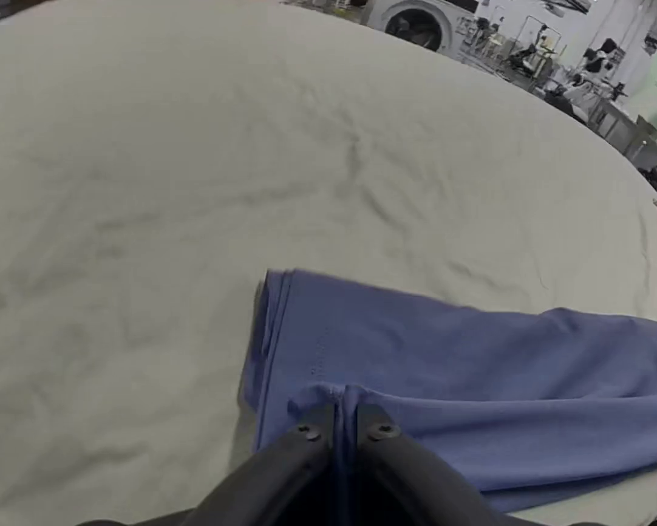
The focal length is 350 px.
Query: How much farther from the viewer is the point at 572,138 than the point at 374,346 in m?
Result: 0.585 metres
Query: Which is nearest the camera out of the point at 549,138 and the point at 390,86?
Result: the point at 390,86
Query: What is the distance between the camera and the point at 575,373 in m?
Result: 0.180 metres
